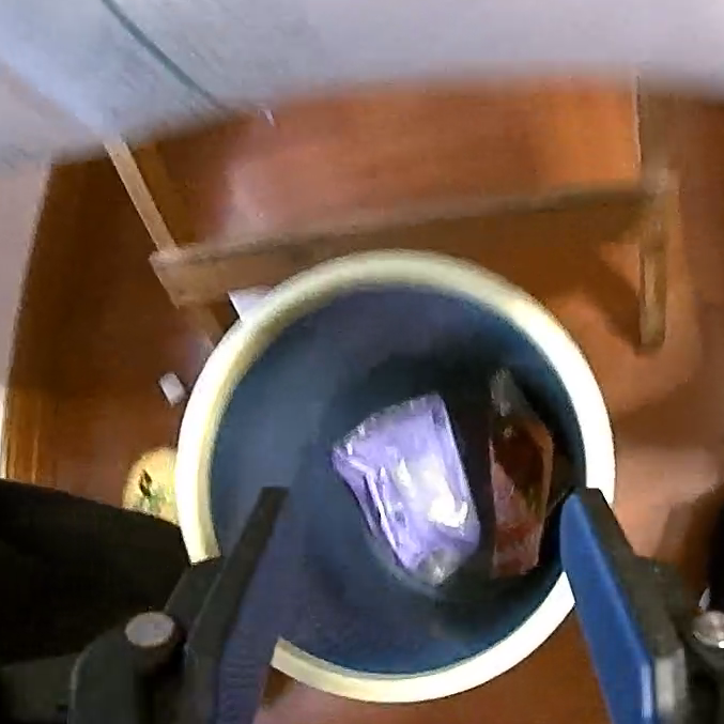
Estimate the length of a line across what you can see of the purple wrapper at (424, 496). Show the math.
Physical size ≈ 13.7 cm
Endpoints: (376, 414), (463, 561)
Size in the image = √((463 - 376)² + (561 - 414)²) = 171 px
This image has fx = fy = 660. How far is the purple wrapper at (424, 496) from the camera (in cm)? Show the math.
Depth = focal length × physical size / size in the image = 660 × 13.7 / 171 = 52.9 cm
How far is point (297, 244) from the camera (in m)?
0.486
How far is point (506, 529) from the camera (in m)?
0.475
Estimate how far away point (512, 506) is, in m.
0.462
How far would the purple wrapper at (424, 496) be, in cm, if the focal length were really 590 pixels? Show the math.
Depth = focal length × physical size / size in the image = 590 × 13.7 / 171 = 47.3 cm
